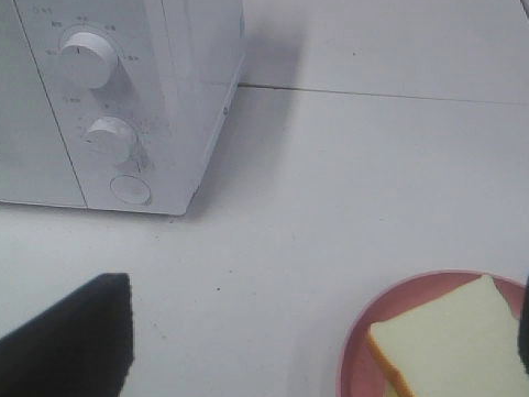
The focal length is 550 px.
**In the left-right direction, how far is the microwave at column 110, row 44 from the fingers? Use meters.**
For the microwave at column 110, row 44: 0.148 meters to the left.

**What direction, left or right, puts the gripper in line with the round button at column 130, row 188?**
Going by the photo, left.

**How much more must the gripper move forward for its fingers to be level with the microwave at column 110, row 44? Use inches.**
Estimated 11.8 inches.

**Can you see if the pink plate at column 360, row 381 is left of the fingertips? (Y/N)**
N

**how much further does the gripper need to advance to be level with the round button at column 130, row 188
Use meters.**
Roughly 0.356 meters ahead of the tips.

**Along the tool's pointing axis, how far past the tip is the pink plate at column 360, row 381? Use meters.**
0.220 meters from the fingertips.

